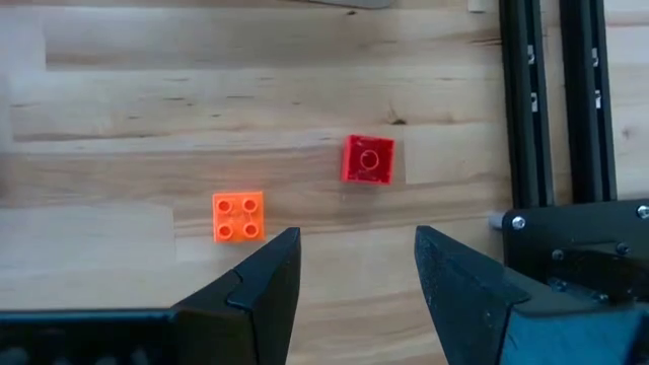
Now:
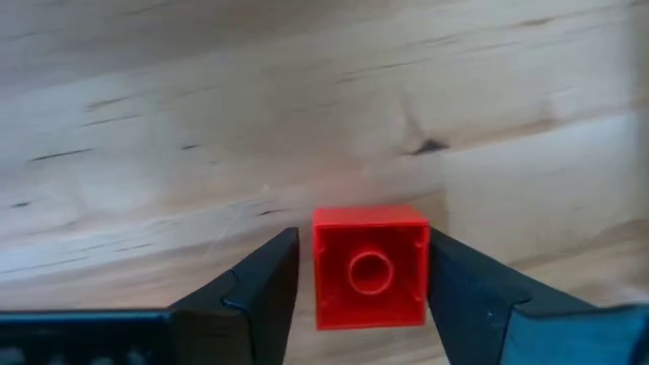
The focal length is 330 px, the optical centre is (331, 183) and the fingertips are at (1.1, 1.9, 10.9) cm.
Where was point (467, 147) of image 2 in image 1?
[416, 125]
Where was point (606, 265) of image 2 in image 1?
[477, 192]
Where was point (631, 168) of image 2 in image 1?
[486, 148]
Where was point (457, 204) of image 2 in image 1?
[410, 149]
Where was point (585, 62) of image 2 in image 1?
[466, 98]
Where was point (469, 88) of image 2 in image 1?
[418, 100]
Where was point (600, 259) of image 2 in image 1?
[474, 188]
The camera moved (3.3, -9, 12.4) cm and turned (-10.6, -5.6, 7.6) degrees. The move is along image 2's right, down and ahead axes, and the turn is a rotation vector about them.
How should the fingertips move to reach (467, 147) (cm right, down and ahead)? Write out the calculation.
Match in image 1: (416, 125)
Lens distortion: small
Corrected for the turn = (416, 125) rotated by (10.6, 5.6, -7.6) degrees = (444, 42)
Parallax in y = 42 - 147 = -105 px
Pixels from centre = 42 - 183 = -141 px
Depth = (focal length * move down - pixels from centre * move ahead) / parallax = (330 * (-9) - (-141) * 12.4) / (-105) = (-2970 - (-1748.4)) / (-105) = -1221.6 / (-105) = 11.6 cm
Right of the camera = (x - centre x) * depth / focal length = (467 - 331) * 11.6 / 330 = 4.8 cm
Down from the camera = (y - centre y) * depth / focal length = (147 - 183) * 11.6 / 330 = -1.3 cm
From the fingertips = (right, down, depth) - fingertips = (4.8, -1.3, 11.6) - (1.1, 1.9, 10.9) = (3.7, -3.2, 0.7) cm
Between the fingers? no
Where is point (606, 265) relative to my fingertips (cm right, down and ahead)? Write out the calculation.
Match in image 1: (477, 192)
Lens distortion: small
Corrected for the turn = (477, 192) rotated by (10.6, 5.6, -7.6) degrees = (516, 106)
Parallax in y = 106 - 265 = -159 px
Pixels from centre = 106 - 183 = -77 px
Depth = (focal length * move down - pixels from centre * move ahead) / parallax = (330 * (-9) - (-77) * 12.4) / (-159) = (-2970 - (-954.8)) / (-159) = -2015.2 / (-159) = 12.7 cm
Right of the camera = (x - centre x) * depth / focal length = (606 - 331) * 12.7 / 330 = 10.6 cm
Down from the camera = (y - centre y) * depth / focal length = (265 - 183) * 12.7 / 330 = 3.2 cm
From the fingertips = (right, down, depth) - fingertips = (10.6, 3.2, 12.7) - (1.1, 1.9, 10.9) = (9.5, 1.3, 1.8) cm
Between the fingers? no
